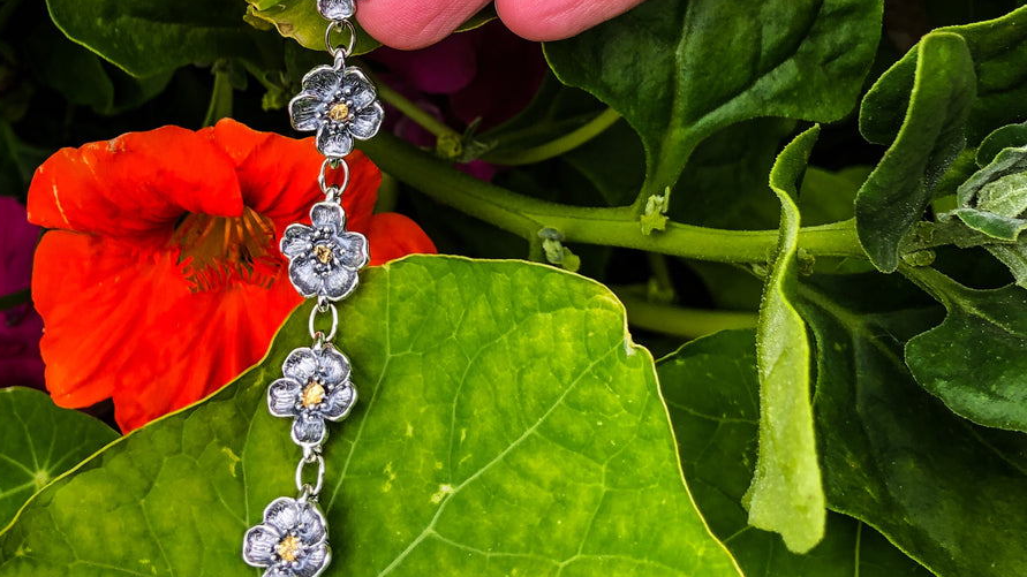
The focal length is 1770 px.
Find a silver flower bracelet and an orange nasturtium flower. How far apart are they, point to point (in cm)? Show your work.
Silver flower bracelet: at (319, 241), depth ~ 26.7 cm
Orange nasturtium flower: at (178, 259), depth ~ 29.2 cm
Gap across the image ~ 2.5 cm
Depth gap = 29.2 - 26.7 = 2.5 cm
Straight-line distance = sqrt(gap across the image**2 + depth gap**2) = sqrt(2.5**2 + 2.5**2) = 3.5 cm
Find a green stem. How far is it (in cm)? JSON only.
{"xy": [594, 219], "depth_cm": 29.0}
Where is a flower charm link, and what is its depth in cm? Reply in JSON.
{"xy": [288, 546], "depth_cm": 25.1}
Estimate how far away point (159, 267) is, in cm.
29.0
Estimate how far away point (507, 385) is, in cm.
25.3
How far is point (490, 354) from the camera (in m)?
0.255
